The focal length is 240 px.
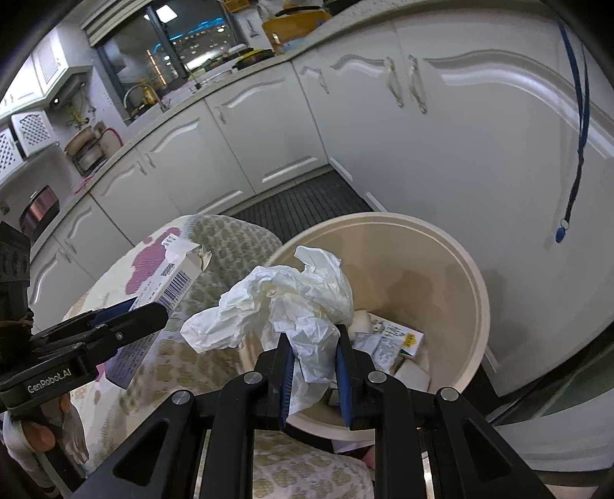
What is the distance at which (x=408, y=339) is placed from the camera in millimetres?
391

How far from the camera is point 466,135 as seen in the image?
0.794ft

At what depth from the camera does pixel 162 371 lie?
169 mm

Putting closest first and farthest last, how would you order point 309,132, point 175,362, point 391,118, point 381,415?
point 381,415, point 175,362, point 391,118, point 309,132

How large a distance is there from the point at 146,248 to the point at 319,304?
36.4 cm

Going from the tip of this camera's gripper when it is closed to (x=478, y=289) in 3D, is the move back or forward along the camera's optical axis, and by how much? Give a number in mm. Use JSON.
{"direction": "forward", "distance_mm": 61}

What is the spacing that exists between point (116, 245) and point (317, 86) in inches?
56.35

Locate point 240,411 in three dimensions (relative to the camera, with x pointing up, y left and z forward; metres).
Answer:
(-0.042, 0.020, 0.061)

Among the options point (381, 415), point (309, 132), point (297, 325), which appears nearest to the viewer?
point (381, 415)

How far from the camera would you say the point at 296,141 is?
1159 millimetres

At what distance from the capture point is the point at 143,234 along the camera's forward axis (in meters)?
1.280

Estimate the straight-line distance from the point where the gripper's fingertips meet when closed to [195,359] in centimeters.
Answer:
13.2

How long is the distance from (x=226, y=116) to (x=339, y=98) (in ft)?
2.158

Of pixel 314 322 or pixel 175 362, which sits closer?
pixel 314 322

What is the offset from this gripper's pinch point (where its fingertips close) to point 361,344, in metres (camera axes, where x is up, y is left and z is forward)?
(-0.069, -0.077, 0.205)

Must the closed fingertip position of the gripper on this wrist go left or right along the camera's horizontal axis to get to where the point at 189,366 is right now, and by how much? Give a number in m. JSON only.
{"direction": "left", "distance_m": 0.109}

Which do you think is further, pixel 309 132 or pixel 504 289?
pixel 309 132

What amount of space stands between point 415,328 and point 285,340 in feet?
1.258

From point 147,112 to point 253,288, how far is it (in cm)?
193.1

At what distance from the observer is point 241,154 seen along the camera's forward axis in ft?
3.727

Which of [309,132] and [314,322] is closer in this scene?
[314,322]

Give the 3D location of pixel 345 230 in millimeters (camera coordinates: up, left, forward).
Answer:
(58, -50, 320)

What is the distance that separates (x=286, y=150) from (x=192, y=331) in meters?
1.282

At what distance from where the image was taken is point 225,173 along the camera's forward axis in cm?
119.2

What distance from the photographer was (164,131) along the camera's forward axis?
0.901m

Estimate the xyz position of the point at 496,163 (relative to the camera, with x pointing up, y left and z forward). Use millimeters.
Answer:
(143, -246, 213)

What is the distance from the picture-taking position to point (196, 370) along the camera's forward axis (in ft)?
0.610
